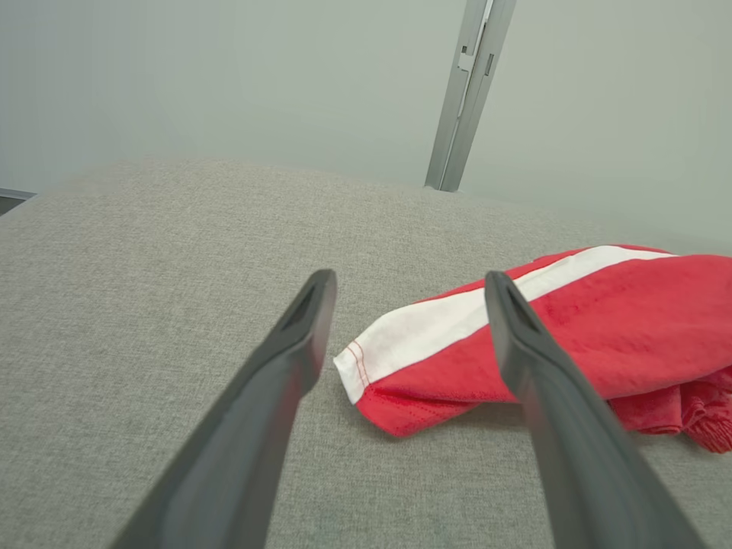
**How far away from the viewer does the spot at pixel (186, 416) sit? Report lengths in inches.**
It's roughly 7.5in from the lens.

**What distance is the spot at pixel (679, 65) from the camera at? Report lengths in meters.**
Somewhere near 0.580m.

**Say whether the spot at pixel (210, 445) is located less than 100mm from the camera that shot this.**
Yes.

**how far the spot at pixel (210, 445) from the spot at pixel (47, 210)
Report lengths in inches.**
It's about 14.5in.

